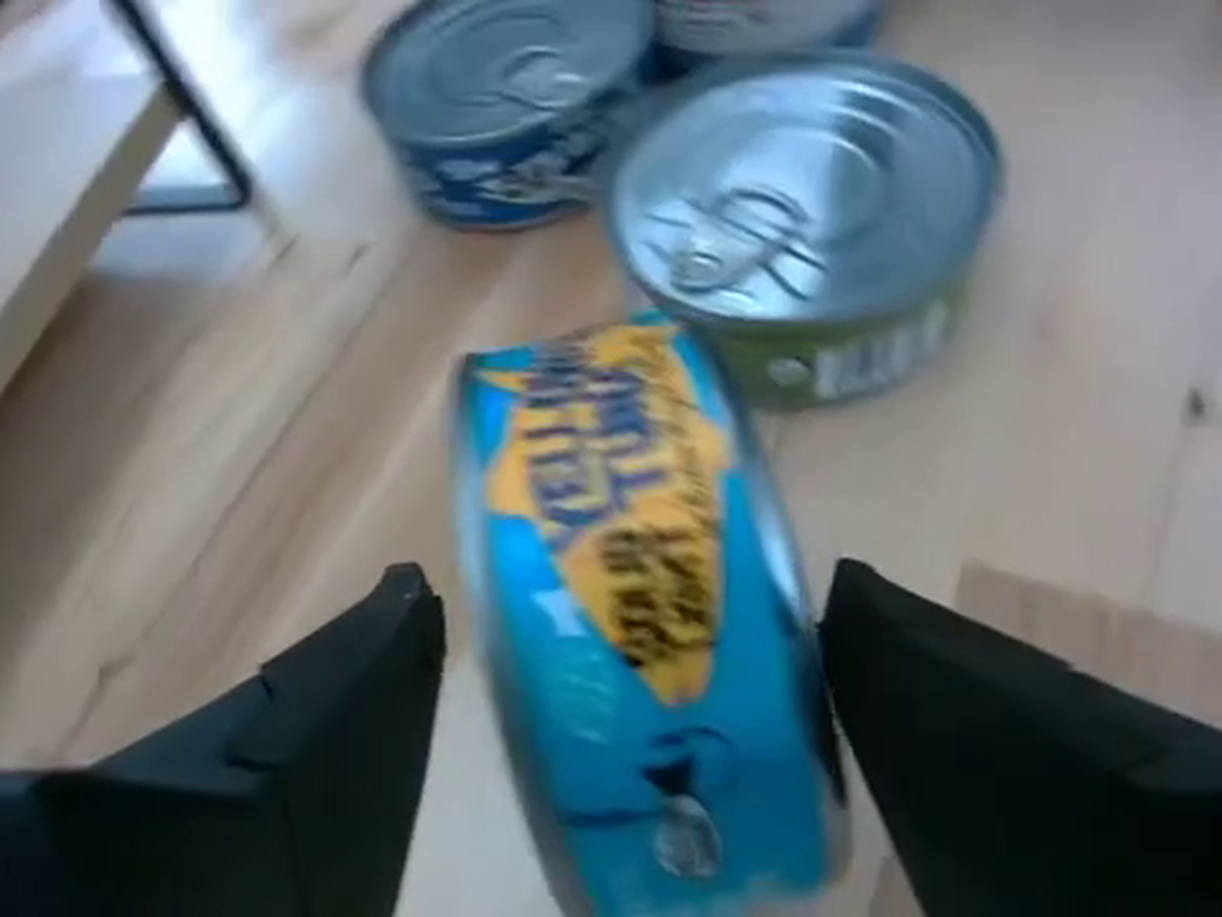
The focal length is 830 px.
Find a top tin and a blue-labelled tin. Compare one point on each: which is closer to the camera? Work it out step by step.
Top tin: pixel (805, 189), depth ≈ 18.2 cm
Blue-labelled tin: pixel (625, 533), depth ≈ 8.7 cm
Depths: 8.7 < 18.2
Answer: blue-labelled tin
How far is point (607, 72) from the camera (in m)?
0.221
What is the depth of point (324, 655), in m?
0.078
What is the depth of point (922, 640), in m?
0.081
